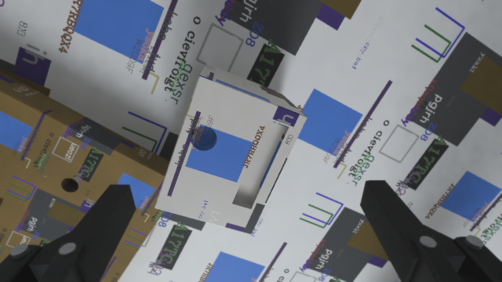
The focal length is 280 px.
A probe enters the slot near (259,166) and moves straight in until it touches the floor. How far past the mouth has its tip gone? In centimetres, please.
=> 0.5 centimeters.
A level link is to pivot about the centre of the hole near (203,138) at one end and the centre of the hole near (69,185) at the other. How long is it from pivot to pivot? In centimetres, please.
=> 12.1 centimeters.
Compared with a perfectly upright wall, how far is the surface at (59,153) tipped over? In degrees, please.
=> 90 deg.
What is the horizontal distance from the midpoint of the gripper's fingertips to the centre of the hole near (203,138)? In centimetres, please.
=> 2.5 centimeters.
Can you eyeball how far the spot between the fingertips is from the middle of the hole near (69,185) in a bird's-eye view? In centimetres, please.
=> 13.6 centimeters.
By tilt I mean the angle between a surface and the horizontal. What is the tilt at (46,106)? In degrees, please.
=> 90 deg.
